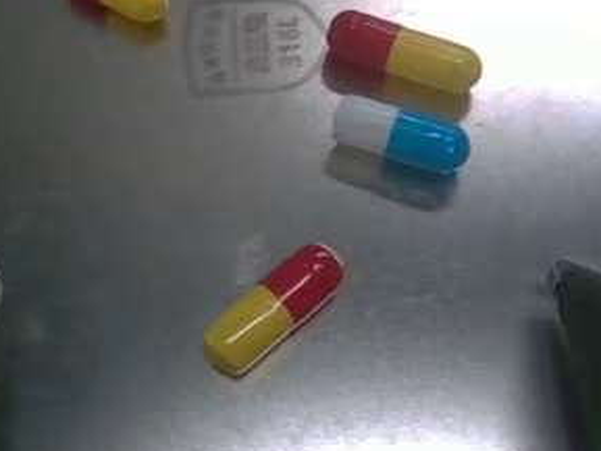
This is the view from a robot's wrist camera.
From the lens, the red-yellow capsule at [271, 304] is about 10.3 cm away.
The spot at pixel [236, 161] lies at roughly 11.6 cm from the camera.
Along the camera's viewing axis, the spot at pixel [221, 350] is 10.1 cm out.
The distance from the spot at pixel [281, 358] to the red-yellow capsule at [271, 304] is 0.7 cm.
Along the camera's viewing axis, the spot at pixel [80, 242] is 10.9 cm out.
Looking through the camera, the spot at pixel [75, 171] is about 11.4 cm away.
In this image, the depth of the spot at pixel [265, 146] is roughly 11.7 cm.
